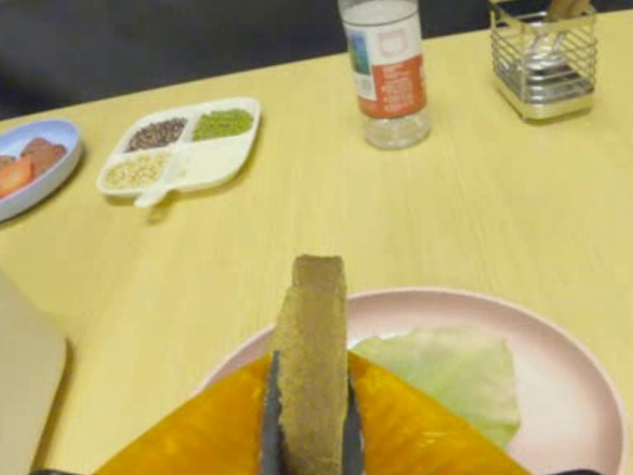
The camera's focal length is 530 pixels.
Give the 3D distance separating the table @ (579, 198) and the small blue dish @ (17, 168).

54.4 centimeters.

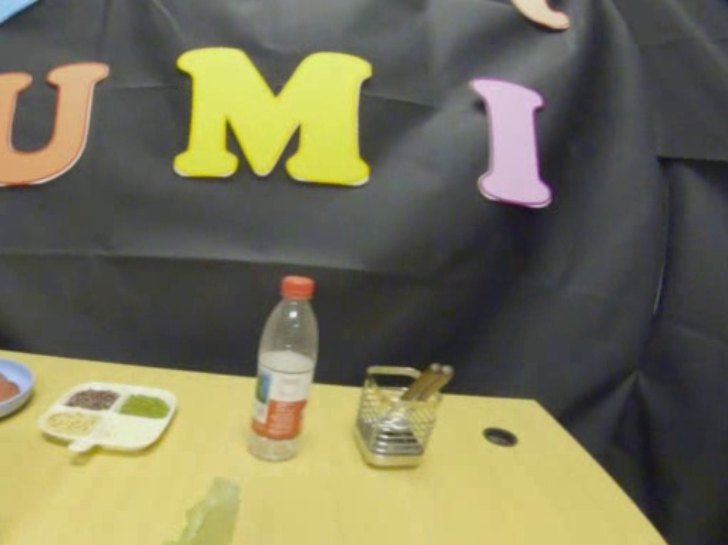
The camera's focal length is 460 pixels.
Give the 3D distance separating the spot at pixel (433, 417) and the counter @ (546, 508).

20.1 centimeters.

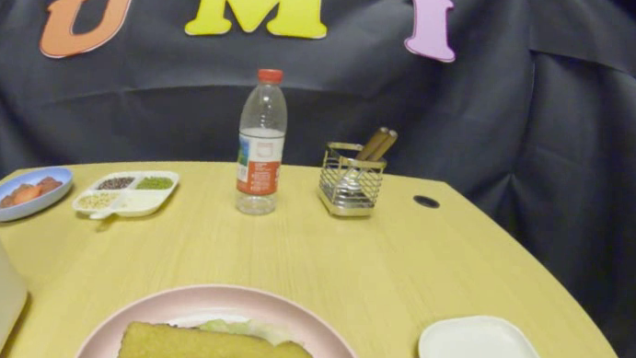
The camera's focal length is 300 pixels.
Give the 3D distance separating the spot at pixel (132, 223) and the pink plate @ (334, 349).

33.0 centimeters.

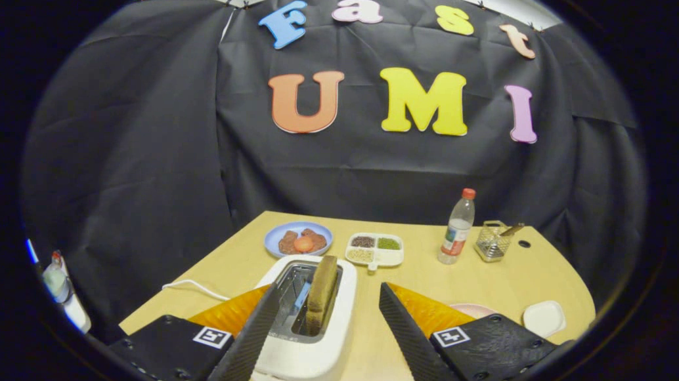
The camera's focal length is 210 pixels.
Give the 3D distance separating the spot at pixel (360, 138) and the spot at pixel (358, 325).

71.7 centimeters.

